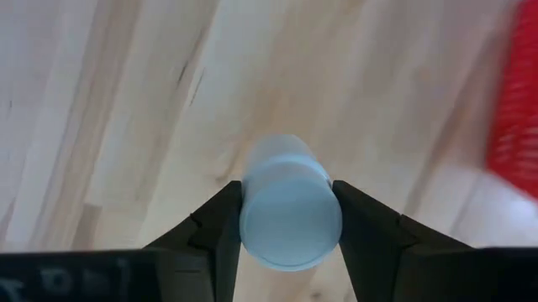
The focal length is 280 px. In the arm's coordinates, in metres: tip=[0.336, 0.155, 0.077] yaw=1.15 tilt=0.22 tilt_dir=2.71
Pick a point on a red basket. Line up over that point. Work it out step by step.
Red basket: pixel (513, 156)
Where the gripper would land: (294, 195)
Error right in the picture ≈ 0.147 m
Error up in the picture ≈ 0.005 m
Picture right, in the arm's axes = (cos(yaw), sin(yaw)) = (cos(1.15), sin(1.15)) = (0.408, 0.913)
Picture up, in the arm's axes = (-sin(yaw), cos(yaw)) = (-0.913, 0.408)
Move = error right × picture right + error up × picture up = 0.147 × (0.408, 0.913) + 0.005 × (-0.913, 0.408) = (0.055, 0.136) m
Goal = tip + move = (0.336, 0.155) + (0.055, 0.136) = (0.391, 0.291) m
Distance to move = √(0.055² + 0.136²) = 0.147 m
Lined up to begin with (within 0.02 m)? 0.147 ≥ 0.02, so no
